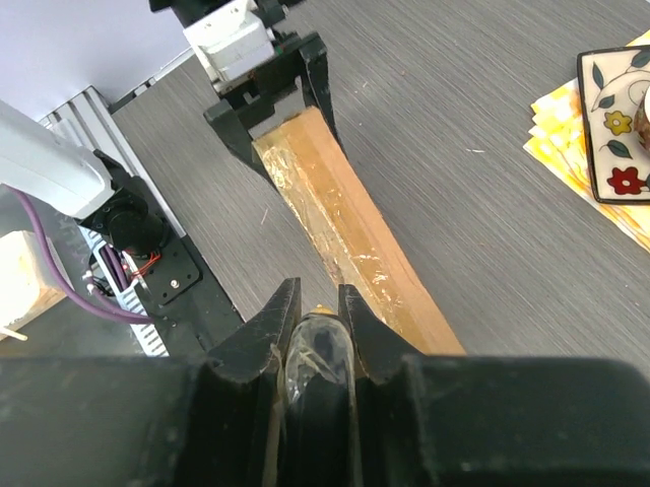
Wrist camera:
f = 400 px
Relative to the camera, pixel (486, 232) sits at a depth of 49 centimeters.
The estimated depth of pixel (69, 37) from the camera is 59 centimeters.
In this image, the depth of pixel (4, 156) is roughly 32 centimeters.
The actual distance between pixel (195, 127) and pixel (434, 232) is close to 39 centimeters.
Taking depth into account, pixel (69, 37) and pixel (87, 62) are 5 centimeters apart.
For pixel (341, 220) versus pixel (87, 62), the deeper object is pixel (87, 62).
